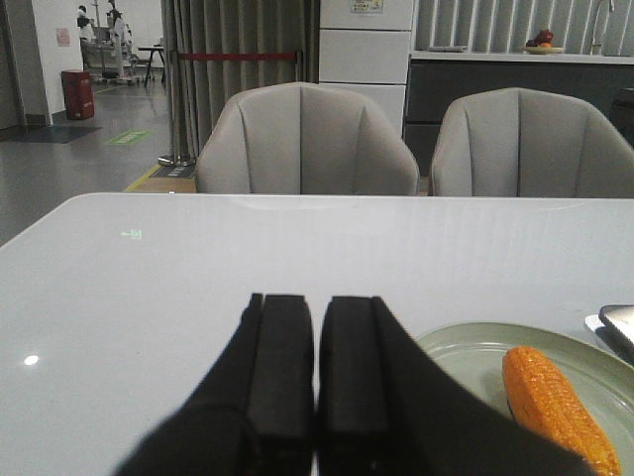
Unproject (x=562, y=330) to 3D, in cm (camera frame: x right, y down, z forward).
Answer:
(24.0, 11.3, 48.2)

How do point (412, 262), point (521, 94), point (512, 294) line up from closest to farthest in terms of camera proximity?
point (512, 294)
point (412, 262)
point (521, 94)

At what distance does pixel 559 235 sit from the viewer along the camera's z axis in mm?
720

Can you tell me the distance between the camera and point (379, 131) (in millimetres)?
1100

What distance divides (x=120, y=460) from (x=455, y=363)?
10.39 inches

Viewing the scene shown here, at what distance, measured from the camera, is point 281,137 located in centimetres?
112.9

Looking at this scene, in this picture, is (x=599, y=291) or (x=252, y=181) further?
(x=252, y=181)

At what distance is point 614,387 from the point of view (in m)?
0.381

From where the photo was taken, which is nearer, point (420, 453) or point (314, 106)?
point (420, 453)

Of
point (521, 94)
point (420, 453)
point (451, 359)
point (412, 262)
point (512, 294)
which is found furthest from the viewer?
point (521, 94)

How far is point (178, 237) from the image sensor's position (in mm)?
679

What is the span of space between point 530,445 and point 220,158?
1.005 meters

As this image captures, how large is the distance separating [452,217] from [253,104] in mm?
546

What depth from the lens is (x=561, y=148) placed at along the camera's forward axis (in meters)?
1.151

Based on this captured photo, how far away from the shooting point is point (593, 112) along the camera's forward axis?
3.729 ft

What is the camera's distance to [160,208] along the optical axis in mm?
784

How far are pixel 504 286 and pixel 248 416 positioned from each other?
1.791 feet

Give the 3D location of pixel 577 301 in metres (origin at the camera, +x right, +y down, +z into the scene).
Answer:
(0.284, 0.094, 0.538)

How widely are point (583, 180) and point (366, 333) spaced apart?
120.2 centimetres

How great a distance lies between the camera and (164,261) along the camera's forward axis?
1.999 feet

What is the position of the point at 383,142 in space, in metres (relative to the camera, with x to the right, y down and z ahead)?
(0.148, -0.165, 1.089)

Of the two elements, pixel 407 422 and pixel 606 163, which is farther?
pixel 606 163

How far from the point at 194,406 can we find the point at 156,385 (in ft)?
1.169
